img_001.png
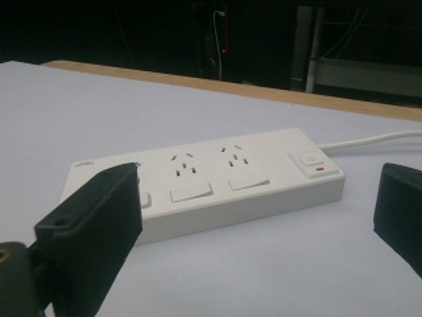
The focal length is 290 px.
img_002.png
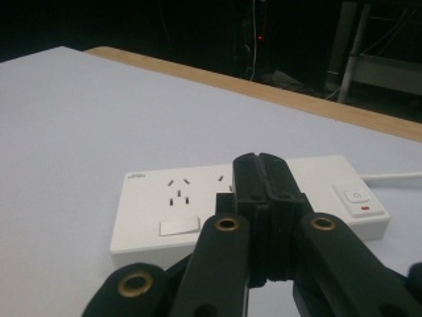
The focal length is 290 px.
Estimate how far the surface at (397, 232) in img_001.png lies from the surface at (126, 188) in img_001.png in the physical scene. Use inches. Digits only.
3.2
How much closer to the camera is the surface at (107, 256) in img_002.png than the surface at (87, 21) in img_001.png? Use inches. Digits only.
41.3
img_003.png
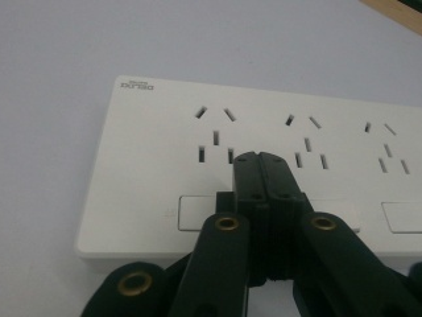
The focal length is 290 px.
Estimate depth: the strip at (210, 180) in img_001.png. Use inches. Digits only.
8.8
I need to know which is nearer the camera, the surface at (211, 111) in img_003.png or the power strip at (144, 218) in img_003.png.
power strip at (144, 218) in img_003.png
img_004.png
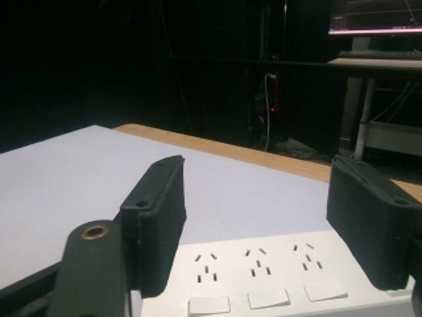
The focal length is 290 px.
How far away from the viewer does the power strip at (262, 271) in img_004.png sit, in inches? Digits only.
9.3
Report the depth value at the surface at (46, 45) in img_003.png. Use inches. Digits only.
7.0
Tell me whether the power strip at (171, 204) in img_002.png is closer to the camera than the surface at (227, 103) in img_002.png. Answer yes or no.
yes
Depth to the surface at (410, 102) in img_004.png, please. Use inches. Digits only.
67.3
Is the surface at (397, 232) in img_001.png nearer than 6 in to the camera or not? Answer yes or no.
yes
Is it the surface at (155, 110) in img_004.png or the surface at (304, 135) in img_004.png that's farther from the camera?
surface at (304, 135) in img_004.png
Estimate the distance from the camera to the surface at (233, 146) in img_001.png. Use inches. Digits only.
10.4
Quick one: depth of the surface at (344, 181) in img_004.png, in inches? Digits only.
3.4
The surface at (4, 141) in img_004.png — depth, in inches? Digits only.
33.9
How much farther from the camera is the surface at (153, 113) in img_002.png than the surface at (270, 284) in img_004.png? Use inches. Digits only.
7.2
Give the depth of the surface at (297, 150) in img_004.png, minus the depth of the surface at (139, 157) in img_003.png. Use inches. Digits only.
82.8
